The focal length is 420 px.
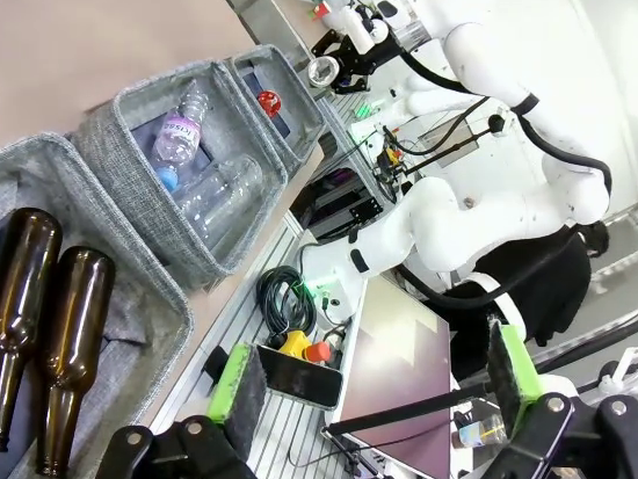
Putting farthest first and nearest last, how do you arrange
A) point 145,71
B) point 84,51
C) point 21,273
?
point 145,71
point 84,51
point 21,273

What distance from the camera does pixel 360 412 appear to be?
850 millimetres

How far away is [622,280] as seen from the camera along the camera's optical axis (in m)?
2.58

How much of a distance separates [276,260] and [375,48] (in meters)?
0.51

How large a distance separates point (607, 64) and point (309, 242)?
291.8 centimetres

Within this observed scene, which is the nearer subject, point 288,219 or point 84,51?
point 84,51

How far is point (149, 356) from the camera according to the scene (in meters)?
0.36

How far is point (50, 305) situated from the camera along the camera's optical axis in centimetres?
28.7

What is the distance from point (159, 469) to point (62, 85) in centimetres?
48.2

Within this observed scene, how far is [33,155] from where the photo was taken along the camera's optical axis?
0.30m

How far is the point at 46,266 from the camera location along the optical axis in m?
0.28

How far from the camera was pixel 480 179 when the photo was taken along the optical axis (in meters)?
2.95

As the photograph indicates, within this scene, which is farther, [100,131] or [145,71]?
[145,71]

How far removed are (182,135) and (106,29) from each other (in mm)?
227

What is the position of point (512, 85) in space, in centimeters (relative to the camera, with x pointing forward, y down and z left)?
(57.8, -23.8, -30.3)

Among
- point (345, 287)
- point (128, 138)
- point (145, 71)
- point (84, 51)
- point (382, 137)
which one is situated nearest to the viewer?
point (128, 138)

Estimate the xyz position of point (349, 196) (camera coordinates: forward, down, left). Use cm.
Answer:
(239.3, -24.5, -17.6)

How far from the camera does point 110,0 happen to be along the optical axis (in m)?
0.54

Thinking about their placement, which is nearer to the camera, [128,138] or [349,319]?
[128,138]

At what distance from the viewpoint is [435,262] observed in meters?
0.82

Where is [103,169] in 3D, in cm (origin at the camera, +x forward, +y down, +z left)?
(35.6, -6.5, 20.2)

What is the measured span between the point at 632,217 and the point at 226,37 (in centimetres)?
355.1

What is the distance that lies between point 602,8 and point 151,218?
127.18 inches
